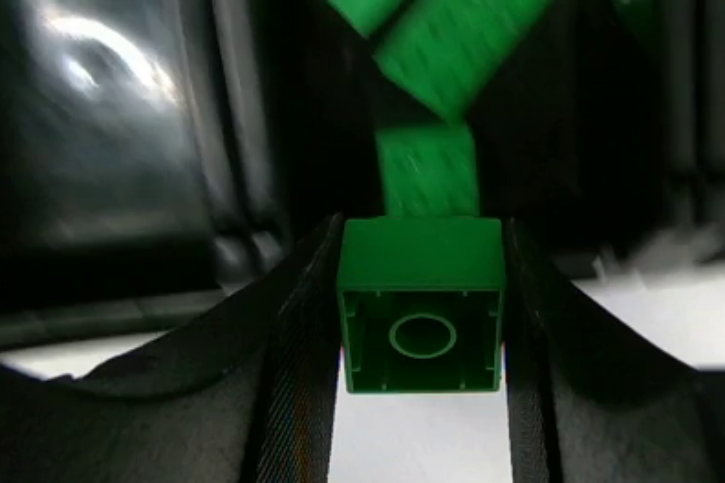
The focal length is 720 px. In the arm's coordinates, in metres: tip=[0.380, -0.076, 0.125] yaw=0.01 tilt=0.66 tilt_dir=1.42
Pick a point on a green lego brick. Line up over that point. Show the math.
Green lego brick: at (418, 280)
Where the gripper would land: (426, 232)
Gap right in the image ≈ -0.003 m
Gap up in the image ≈ -0.001 m
Image right, in the arm's axes = (cos(yaw), sin(yaw)) = (cos(0.01), sin(0.01)) = (1.000, 0.010)
Image up, in the arm's axes = (-sin(yaw), cos(yaw)) = (-0.010, 1.000)
Move = gap right · image right + gap up · image up = -0.003 · (1.000, 0.010) + (-0.001) · (-0.010, 1.000) = (-0.003, -0.001) m
Goal = tip + move = (0.380, -0.076) + (-0.003, -0.001) = (0.377, -0.077) m
Distance to move = √((-0.003)² + (-0.001)²) = 0.003 m
Lined up to begin with (within 0.02 m)? 0.003 < 0.02, so yes
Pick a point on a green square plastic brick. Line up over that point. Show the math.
Green square plastic brick: at (427, 161)
Where the gripper would land: (426, 232)
Gap right in the image ≈ 0.007 m
Gap up in the image ≈ -0.009 m (measured in the arm's xy plane; from this camera angle, the point appears above the landing spot)
Image right, in the arm's axes = (cos(yaw), sin(yaw)) = (cos(0.01), sin(0.01)) = (1.000, 0.010)
Image up, in the arm's axes = (-sin(yaw), cos(yaw)) = (-0.010, 1.000)
Move = gap right · image right + gap up · image up = 0.007 · (1.000, 0.010) + (-0.009) · (-0.010, 1.000) = (0.007, -0.009) m
Goal = tip + move = (0.380, -0.076) + (0.007, -0.009) = (0.387, -0.085) m
Distance to move = √(0.007² + (-0.009)²) = 0.011 m
Lined up to begin with (within 0.02 m)? 0.011 < 0.02, so yes
